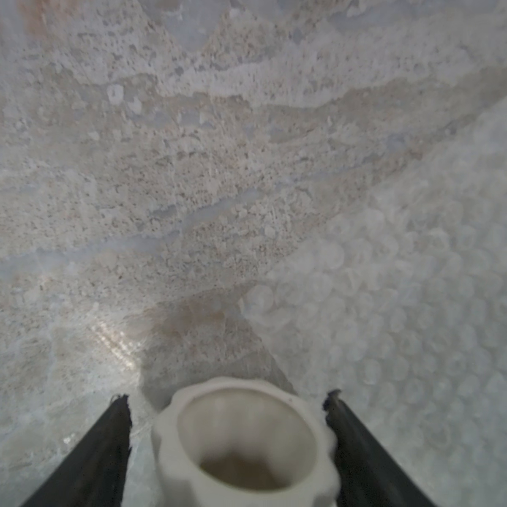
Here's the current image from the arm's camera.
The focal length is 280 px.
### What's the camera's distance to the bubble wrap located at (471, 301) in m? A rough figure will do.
approximately 0.12 m

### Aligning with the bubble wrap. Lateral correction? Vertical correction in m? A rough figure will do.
0.09 m right / 0.02 m up

